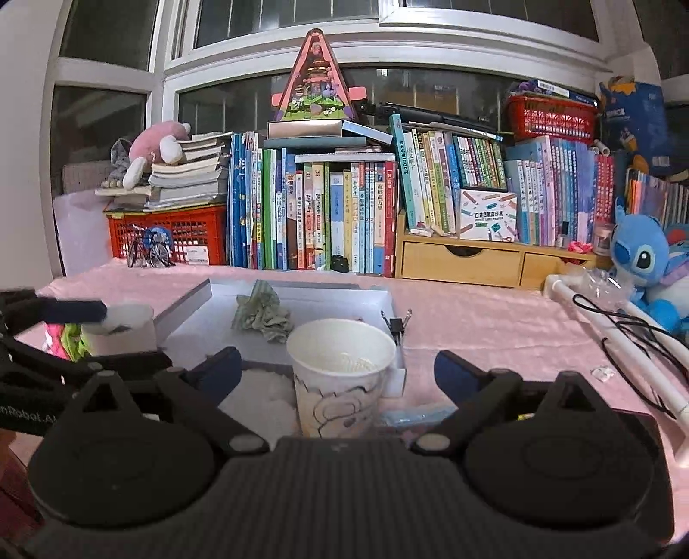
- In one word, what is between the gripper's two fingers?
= Cup
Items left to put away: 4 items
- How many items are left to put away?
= There are 4 items left to put away.
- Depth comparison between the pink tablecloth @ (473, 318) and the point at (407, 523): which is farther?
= pink tablecloth @ (473, 318)
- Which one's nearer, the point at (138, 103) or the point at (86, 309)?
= point at (86, 309)
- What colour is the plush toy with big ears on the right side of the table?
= The plush toy is blue.
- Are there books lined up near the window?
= Yes, there are many.
